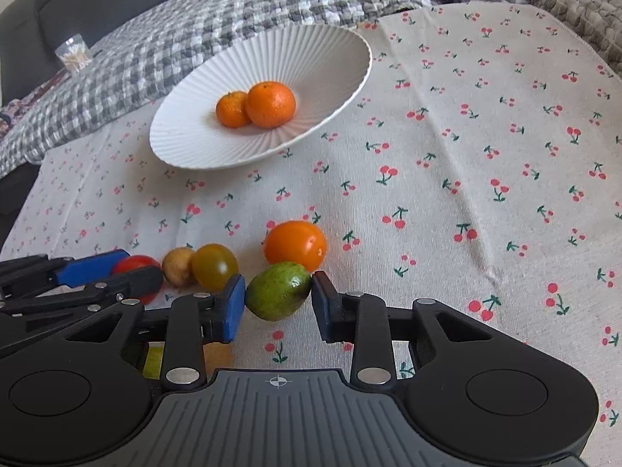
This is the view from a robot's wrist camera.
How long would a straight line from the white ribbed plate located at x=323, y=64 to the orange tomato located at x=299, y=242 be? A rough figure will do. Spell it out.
One hundred ninety millimetres.
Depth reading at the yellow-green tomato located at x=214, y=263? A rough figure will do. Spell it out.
One hundred ninety-four millimetres.
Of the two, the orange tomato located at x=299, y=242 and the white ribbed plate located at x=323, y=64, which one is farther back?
The white ribbed plate.
